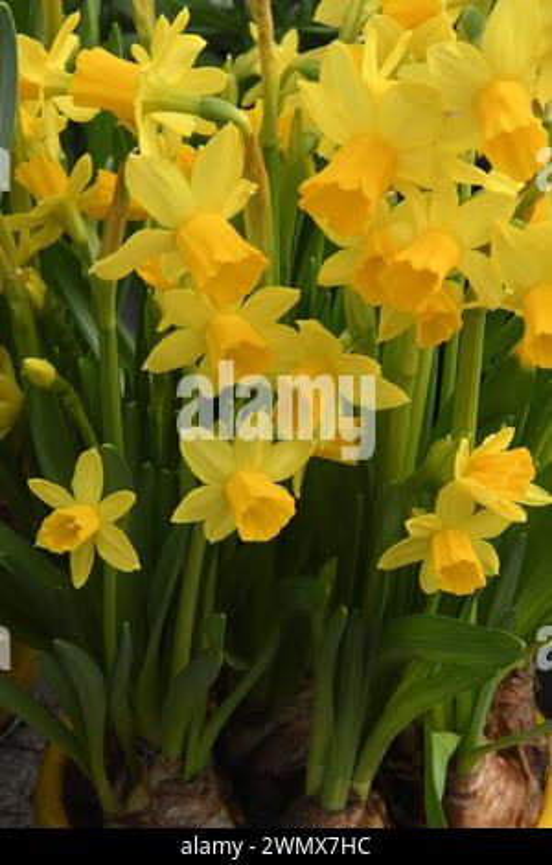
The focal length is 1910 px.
Query: Not the length, the width: how wide is the pale yellow flower at 194,221 (cm)? Return JSON.
Result: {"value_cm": 5}
Query: Does the pale yellow flower at 194,221 or the green leaf at 157,628 sit farther from the camera? Return JSON.
Result: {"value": "green leaf"}
Query: Looking at this picture, how long is the yellow daffodil flower at 365,140 (cm)? Return JSON.
Result: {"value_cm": 6}
